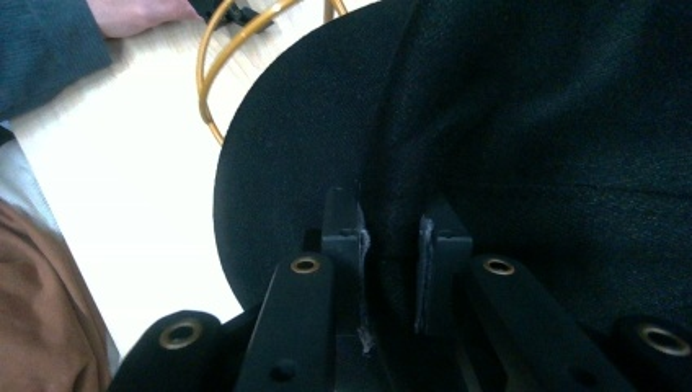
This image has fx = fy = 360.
### Pixel [315, 294] and pixel [36, 311]: which is further from the camera? Tell me briefly.
Looks like pixel [36, 311].

### Based on this photo, what's the distance between the point located at [216, 64] and pixel [379, 147]? Tell me briefly.
That's roughly 13.6 inches.

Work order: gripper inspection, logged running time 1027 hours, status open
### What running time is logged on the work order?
1027 hours

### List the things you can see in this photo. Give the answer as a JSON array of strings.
["black gripper jaws", "black fabric item with a rounded edge", "yellow-orange cable", "pale tabletop", "part of a person's arm and hand", "brown cloth"]

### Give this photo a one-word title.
Gripper

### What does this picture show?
A black two-jawed gripper is held over a dark fabric item with a rounded edge on a pale table, with a yellow-orange cable and part of a person's arm nearby.

